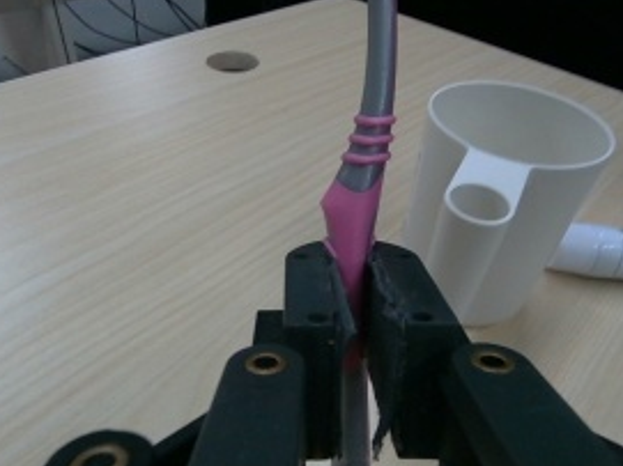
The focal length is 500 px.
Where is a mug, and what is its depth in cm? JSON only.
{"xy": [516, 148], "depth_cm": 24.5}
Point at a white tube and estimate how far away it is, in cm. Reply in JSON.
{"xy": [603, 253], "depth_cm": 26.3}
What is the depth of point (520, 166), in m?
0.178
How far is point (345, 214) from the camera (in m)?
0.092
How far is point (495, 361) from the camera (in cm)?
6.9
